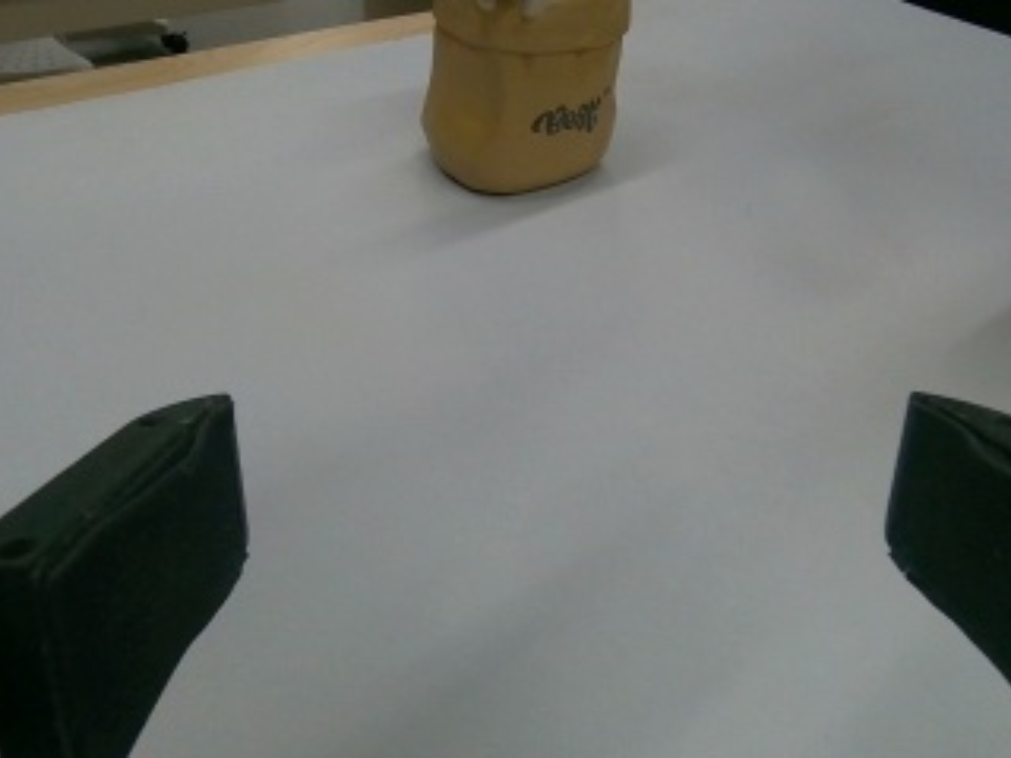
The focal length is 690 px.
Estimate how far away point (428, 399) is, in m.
0.210
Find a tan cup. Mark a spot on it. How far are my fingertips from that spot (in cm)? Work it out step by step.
Where the fingertips would meet: at (552, 424), depth ≈ 11.4 cm
Tan cup: at (522, 105), depth ≈ 26.7 cm
Ahead = object depth - fingertip depth = 26.7 - 11.4 = 15.3 cm
Right of the fingertips ≈ 0.2 cm
Down from the fingertips ≈ -11.4 cm
Total distance = √(ahead² + right² + down²) = √(15.3² + 0.2² + (-11.4)²) = 19.1 cm
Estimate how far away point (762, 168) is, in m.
0.329
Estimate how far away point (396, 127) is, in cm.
33.8
